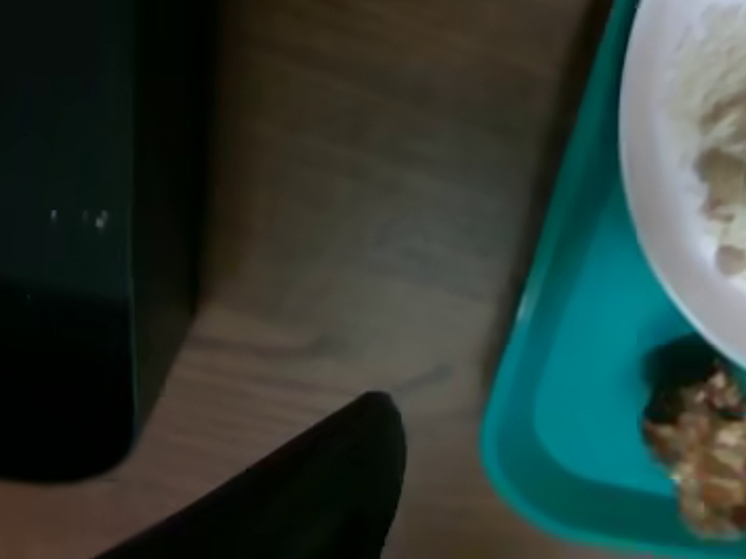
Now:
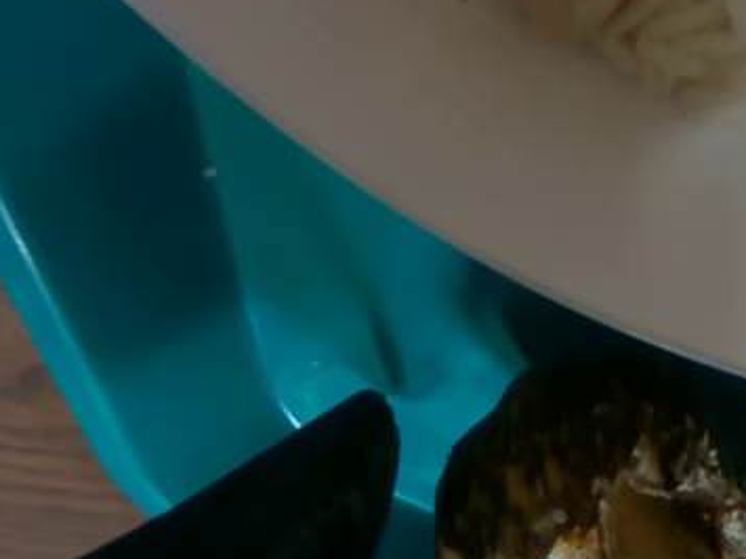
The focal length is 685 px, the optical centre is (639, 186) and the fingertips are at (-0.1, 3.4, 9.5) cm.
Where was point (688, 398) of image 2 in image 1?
[728, 373]
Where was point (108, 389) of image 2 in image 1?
[511, 394]
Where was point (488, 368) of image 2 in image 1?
[631, 417]
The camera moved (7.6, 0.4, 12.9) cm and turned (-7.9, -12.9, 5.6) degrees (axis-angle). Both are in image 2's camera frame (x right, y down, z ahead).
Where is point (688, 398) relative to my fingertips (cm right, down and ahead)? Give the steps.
In image 1: (728, 373)
Lens distortion: small
With the camera's turn undone = (728, 373) rotated by (7.9, 12.9, -5.6) degrees = (902, 265)
Shift in x = 902 − 688 = 214 px
Pixels from centre = 902 − 639 = 263 px
Depth = (focal length × move right − pixels from centre × move ahead) / shift = (685 × 7.6 − 263 × 12.9) / 214 = (5206 − 3392.7) / 214 = 1813.3 / 214 = 8.5 cm
Right of the camera = (x − centre x) × depth / focal length = (688 − 639) × 8.5 / 685 = 0.6 cm
Down from the camera = (y − centre y) × depth / focal length = (398 − 186) × 8.5 / 685 = 2.6 cm
Offset = (right, down, depth) − fingertips = (0.6, 2.6, 8.5) − (-0.1, 3.4, 9.5) = (0.7, -0.8, -1.0) cm
If I closed now, would that point be between the fingertips? maybe
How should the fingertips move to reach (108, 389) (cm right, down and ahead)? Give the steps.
In image 1: (511, 394)
Lens distortion: small
With the camera's turn undone = (511, 394) rotated by (7.9, 12.9, -5.6) degrees = (684, 296)
Shift in x = 684 − 108 = 576 px
Pixels from centre = 684 − 639 = 45 px
Depth = (focal length × move right − pixels from centre × move ahead) / shift = (685 × 7.6 − 45 × 12.9) / 576 = (5206 − 580.5) / 576 = 4625.5 / 576 = 8.0 cm
Right of the camera = (x − centre x) × depth / focal length = (108 − 639) × 8.0 / 685 = -6.2 cm
Down from the camera = (y − centre y) × depth / focal length = (389 − 186) × 8.0 / 685 = 2.4 cm
Offset = (right, down, depth) − fingertips = (-6.2, 2.4, 8.0) − (-0.1, 3.4, 9.5) = (-6.1, -1.0, -1.5) cm
If I closed now, would that point be between the fingertips? no
